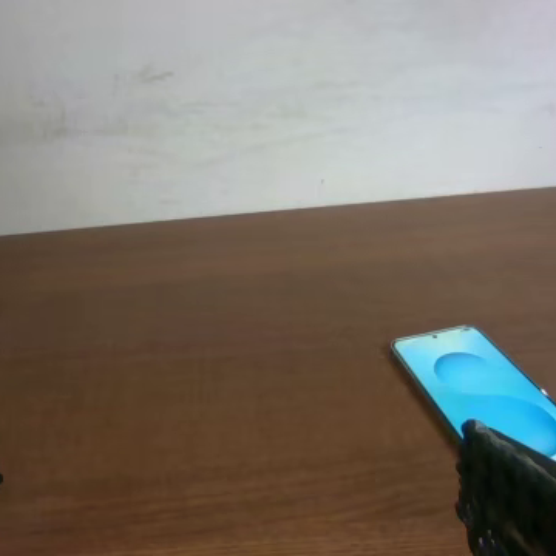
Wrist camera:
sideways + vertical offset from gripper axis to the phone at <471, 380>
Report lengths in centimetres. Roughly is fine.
16 cm to the right and 14 cm down
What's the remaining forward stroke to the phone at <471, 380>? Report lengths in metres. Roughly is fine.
0.20 m
